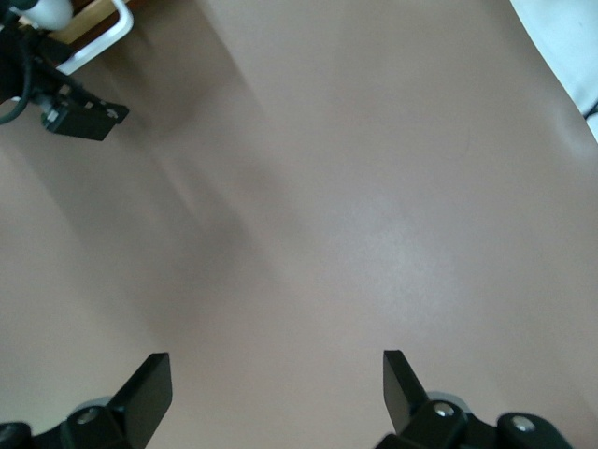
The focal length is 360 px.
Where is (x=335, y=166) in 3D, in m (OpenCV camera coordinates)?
(0.051, -0.088, 0.532)

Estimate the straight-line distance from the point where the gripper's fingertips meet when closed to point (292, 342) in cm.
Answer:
41.0

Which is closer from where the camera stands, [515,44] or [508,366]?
[515,44]

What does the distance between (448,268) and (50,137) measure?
633 mm

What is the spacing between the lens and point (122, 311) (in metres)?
0.564

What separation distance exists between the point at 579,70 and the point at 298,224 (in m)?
0.460

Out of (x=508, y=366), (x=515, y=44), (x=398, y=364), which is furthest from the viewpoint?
(x=508, y=366)

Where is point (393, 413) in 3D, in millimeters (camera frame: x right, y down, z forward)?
(35, 70, 134)

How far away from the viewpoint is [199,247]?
1.806 ft

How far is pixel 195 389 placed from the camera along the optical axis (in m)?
0.569

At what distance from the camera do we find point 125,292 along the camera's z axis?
561 millimetres

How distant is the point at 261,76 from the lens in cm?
52.6

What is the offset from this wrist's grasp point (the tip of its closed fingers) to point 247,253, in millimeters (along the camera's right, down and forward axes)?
(-71, -17, 384)

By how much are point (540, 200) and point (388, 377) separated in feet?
1.652

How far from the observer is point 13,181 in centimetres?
55.6

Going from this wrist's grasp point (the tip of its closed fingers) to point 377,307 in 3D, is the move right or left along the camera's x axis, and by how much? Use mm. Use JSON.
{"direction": "right", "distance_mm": 125}

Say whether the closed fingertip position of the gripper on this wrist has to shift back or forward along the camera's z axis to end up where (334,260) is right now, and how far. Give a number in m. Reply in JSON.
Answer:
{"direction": "forward", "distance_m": 0.379}

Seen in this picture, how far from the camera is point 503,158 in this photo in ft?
1.705

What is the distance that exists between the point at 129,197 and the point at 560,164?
63.8cm

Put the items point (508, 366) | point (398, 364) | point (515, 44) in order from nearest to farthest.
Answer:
point (398, 364) → point (515, 44) → point (508, 366)

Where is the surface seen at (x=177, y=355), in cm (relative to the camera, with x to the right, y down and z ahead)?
(-19.4, 20.4, 56.6)

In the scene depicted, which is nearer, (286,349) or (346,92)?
(346,92)

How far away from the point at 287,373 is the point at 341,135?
372 millimetres

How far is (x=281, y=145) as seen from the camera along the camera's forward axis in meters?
0.533

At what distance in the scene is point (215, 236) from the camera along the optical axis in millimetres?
548

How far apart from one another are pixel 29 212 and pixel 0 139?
4.68 inches
